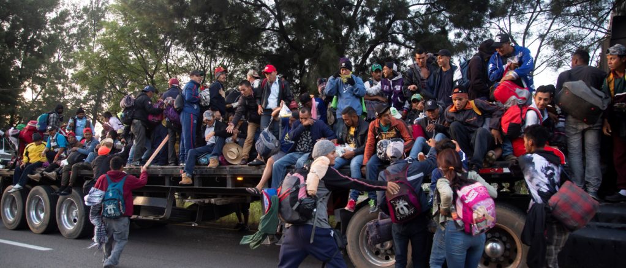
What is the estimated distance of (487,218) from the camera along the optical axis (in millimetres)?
3883

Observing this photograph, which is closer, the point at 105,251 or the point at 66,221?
the point at 105,251

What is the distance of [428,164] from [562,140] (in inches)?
65.1

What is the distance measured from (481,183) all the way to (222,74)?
587 cm

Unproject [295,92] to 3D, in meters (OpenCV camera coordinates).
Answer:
(-0.50, -1.21, 13.46)

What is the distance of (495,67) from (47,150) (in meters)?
10.1

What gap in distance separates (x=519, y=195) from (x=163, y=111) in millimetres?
6403

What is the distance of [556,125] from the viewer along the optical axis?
552 centimetres

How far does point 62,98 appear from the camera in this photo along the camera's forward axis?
33.9 m

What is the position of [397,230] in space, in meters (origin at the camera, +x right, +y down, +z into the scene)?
(0.87, 0.99, 4.80)

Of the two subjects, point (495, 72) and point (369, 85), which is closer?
point (495, 72)

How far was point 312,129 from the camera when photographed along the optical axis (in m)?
6.69

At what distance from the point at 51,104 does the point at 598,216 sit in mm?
34820

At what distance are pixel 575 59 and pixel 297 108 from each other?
13.8 feet

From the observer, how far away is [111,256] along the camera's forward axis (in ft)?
21.5

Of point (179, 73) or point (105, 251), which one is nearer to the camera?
point (105, 251)

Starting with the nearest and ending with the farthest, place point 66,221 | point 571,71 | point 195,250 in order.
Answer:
1. point 571,71
2. point 195,250
3. point 66,221

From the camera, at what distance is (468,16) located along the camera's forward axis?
12.3 m

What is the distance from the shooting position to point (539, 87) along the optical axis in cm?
546

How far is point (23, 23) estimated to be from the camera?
87.7ft

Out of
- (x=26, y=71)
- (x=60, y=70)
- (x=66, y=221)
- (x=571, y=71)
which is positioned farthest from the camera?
(x=60, y=70)

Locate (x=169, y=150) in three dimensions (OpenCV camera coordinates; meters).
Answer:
(-2.66, 0.30, 8.70)

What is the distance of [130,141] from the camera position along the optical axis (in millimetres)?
9867
